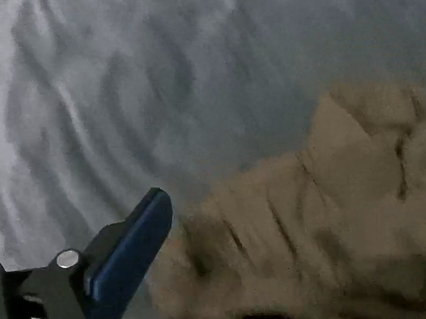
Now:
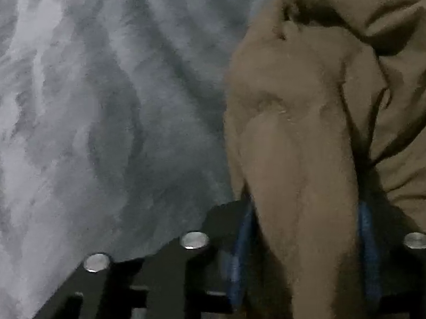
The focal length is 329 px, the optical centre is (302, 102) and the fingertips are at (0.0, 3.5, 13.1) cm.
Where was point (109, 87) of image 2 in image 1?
[68, 220]
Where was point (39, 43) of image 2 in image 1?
[2, 176]
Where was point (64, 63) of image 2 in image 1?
[29, 198]
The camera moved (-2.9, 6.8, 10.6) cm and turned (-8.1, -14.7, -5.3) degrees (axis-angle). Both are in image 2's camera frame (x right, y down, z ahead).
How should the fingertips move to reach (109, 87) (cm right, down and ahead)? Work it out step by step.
Same point in image 1: (68, 220)
Lens distortion: too large to triangulate
Depth by eye ≈ 20.1 cm
Right of the camera ≈ -13.5 cm
Down from the camera ≈ -1.0 cm
Offset = (right, down, depth) - fingertips = (-13.5, -1.0, 20.1) - (0.0, 3.5, 13.1) = (-13.5, -4.5, 7.0) cm
Between the fingers? no
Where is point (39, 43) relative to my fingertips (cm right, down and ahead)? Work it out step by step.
Same point in image 1: (2, 176)
Lens distortion: too large to triangulate
Depth by eye ≈ 21.2 cm
Right of the camera ≈ -22.7 cm
Down from the camera ≈ -5.1 cm
Offset = (right, down, depth) - fingertips = (-22.7, -5.1, 21.2) - (0.0, 3.5, 13.1) = (-22.7, -8.6, 8.1) cm
Between the fingers? no
